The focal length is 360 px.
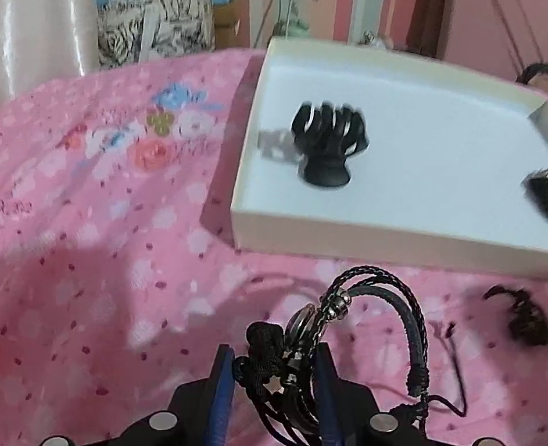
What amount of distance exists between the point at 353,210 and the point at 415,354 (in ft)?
0.38

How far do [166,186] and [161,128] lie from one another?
0.06 meters

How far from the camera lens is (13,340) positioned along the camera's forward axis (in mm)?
147

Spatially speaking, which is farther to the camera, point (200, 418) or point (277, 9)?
point (277, 9)

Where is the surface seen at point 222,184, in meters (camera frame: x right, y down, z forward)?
(-0.034, -0.026, 0.232)

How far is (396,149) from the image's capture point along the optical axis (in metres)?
0.27

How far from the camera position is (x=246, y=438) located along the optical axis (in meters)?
0.14

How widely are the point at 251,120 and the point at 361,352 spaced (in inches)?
6.16

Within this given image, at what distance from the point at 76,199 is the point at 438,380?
0.749 ft

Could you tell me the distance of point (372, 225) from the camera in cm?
17.6

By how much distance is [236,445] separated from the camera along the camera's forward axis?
0.13m

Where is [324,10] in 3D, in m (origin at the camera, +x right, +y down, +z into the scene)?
(0.142, -0.610, 0.888)

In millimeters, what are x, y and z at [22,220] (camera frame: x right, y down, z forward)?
(-171, -7, 202)

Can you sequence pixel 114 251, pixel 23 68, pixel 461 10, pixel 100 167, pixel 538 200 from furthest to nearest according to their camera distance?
pixel 461 10 > pixel 23 68 > pixel 538 200 > pixel 100 167 > pixel 114 251

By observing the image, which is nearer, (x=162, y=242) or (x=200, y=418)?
(x=200, y=418)

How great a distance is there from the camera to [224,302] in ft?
0.59

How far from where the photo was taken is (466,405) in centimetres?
14.5

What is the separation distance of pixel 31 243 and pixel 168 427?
0.17 metres

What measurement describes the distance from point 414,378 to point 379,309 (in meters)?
0.06

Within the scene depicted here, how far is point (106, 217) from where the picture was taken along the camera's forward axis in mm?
207

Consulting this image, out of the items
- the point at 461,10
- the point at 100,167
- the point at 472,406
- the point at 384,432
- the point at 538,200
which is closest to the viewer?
the point at 384,432

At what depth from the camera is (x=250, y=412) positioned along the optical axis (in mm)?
143

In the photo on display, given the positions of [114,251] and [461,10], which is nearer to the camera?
[114,251]
